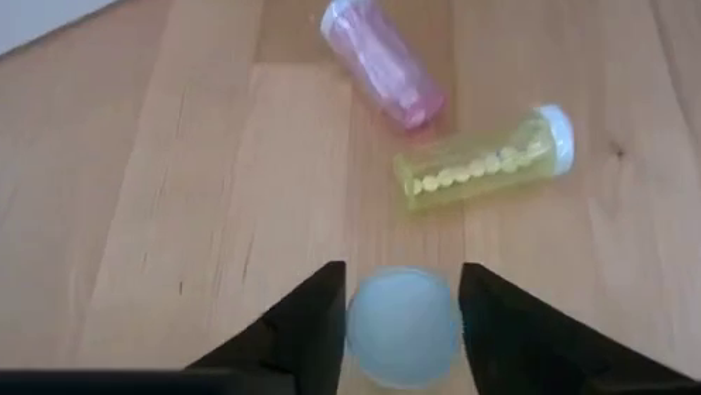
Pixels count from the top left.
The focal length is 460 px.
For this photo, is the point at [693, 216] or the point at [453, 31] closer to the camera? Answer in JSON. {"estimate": "point at [693, 216]"}
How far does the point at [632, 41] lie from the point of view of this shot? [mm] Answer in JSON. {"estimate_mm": 208}
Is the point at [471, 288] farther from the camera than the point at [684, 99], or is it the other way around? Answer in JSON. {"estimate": "point at [684, 99]"}
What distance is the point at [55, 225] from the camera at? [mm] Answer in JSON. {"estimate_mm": 188}
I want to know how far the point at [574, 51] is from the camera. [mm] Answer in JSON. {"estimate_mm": 207}
